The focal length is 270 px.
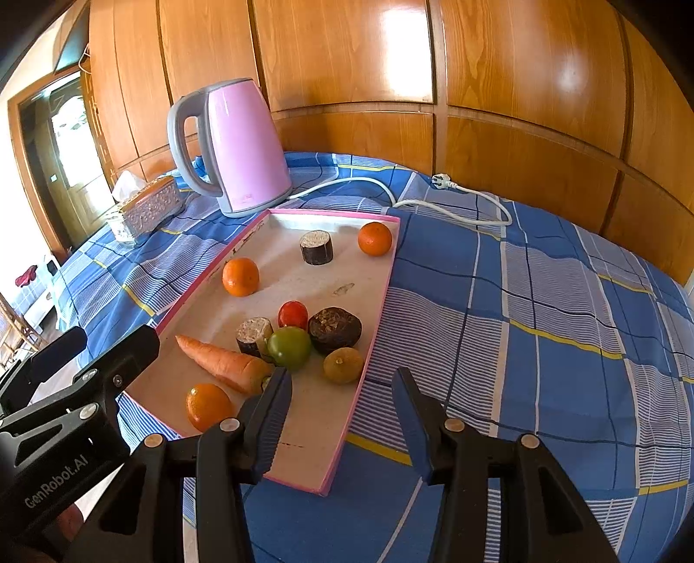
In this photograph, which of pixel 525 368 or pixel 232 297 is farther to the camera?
pixel 232 297

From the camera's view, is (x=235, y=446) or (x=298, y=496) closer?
(x=235, y=446)

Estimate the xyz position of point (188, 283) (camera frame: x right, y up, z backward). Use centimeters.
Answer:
(-19.3, 2.3, -29.6)

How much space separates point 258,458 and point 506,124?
0.527 meters

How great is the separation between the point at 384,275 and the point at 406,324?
0.065m

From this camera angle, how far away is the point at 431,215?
332 mm

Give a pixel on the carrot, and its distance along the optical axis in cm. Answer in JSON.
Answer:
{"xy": [225, 364], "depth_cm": 17.5}

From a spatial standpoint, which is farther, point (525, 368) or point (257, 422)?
point (525, 368)

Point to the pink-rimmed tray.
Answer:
[373,329]

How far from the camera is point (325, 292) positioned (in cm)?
25.8

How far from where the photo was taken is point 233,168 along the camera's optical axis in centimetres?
35.3

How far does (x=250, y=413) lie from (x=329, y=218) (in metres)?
0.286

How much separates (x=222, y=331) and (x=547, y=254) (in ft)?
1.324

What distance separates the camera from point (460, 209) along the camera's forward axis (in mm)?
348

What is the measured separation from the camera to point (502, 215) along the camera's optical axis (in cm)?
35.1

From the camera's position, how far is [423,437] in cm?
7.2

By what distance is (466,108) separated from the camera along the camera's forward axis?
0.331 meters

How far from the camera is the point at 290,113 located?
0.464m

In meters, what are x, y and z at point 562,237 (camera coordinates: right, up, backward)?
(0.340, 0.101, -0.297)
